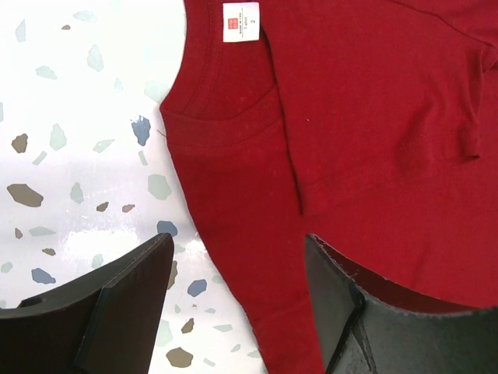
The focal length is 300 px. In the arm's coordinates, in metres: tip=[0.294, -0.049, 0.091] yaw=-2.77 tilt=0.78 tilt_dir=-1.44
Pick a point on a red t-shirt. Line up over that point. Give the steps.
Red t-shirt: at (373, 117)
Where the gripper would land: (216, 212)
Offset right in the picture ~ 0.129 m
Offset up in the picture ~ 0.075 m
Picture right, in the arm's axes = (cos(yaw), sin(yaw)) = (cos(-2.77), sin(-2.77)) = (-0.932, -0.363)
Picture up, in the arm's axes = (-sin(yaw), cos(yaw)) = (0.363, -0.932)
Move = offset right * picture right + offset up * picture up = 0.129 * (-0.932, -0.363) + 0.075 * (0.363, -0.932) = (-0.093, -0.117) m
Target = tip + move = (0.294, -0.049) + (-0.093, -0.117) = (0.201, -0.166) m
Distance to move = sqrt((-0.093)**2 + (-0.117)**2) = 0.149 m
Lined up before the move (within 0.02 m)? 0.149 >= 0.02, so no
